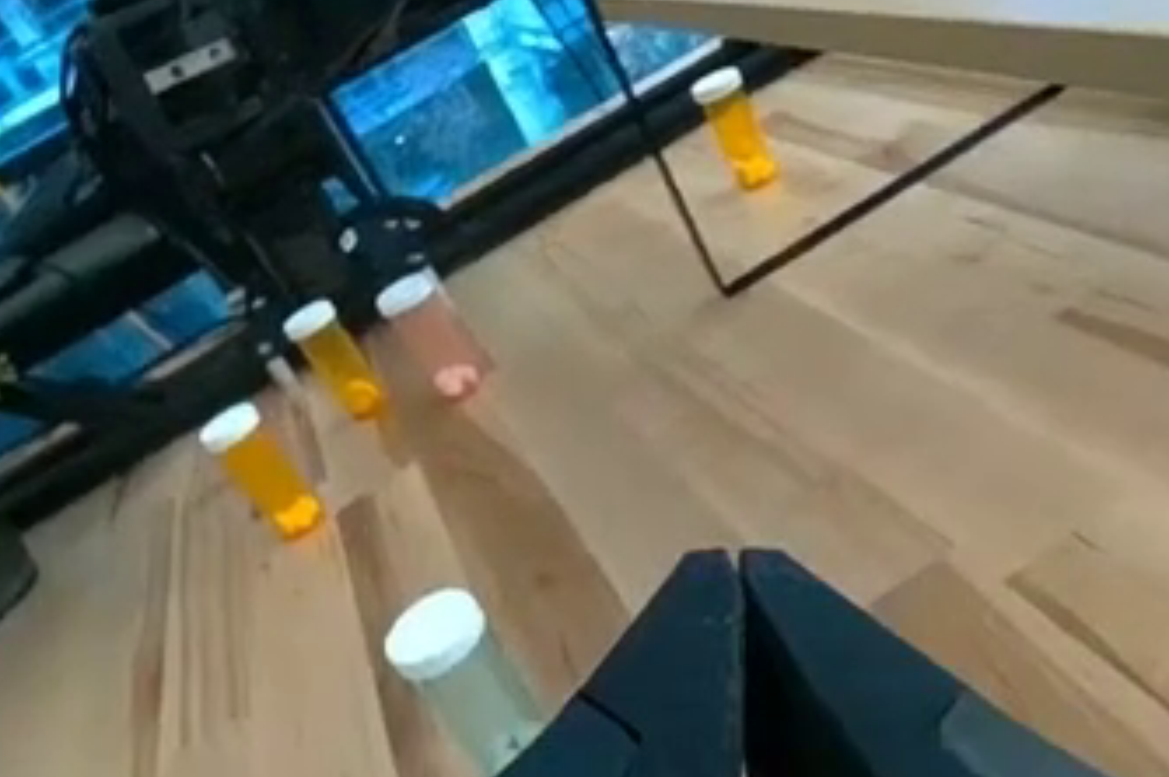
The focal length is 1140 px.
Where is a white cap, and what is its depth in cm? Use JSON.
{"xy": [435, 631], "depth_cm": 29.4}
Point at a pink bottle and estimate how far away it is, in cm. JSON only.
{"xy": [414, 299], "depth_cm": 57.2}
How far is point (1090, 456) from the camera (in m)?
0.333
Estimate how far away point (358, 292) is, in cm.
70.6
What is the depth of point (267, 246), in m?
0.684
